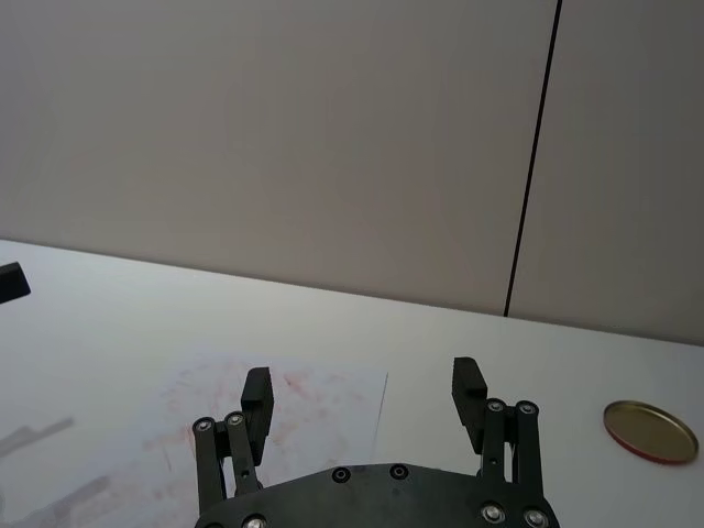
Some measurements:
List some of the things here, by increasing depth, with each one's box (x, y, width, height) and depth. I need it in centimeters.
- gold metal lid: [604, 400, 94, 64]; 36.4 cm
- stained white paper: [11, 354, 375, 174]; 36.9 cm

